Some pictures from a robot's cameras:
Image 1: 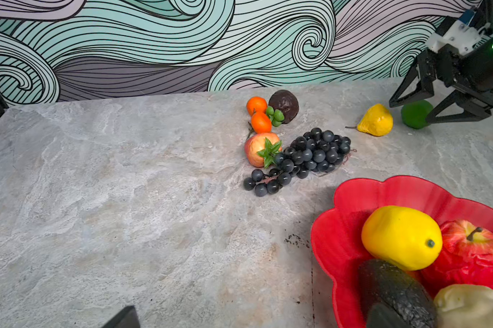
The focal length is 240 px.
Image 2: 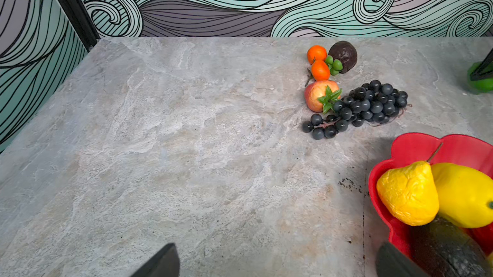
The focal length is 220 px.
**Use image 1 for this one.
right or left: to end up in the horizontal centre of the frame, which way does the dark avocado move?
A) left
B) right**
A

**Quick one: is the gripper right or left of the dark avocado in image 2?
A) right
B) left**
B

